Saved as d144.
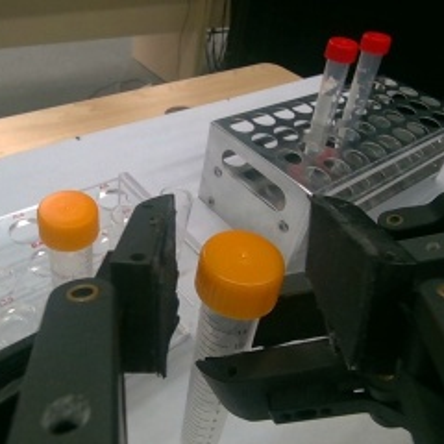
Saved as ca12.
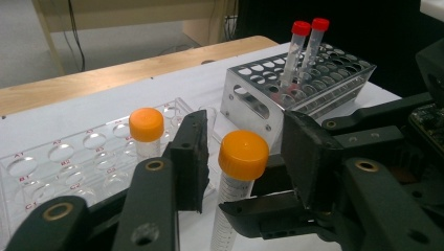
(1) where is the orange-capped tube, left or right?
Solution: Left
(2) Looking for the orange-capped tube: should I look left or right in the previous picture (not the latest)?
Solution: Left
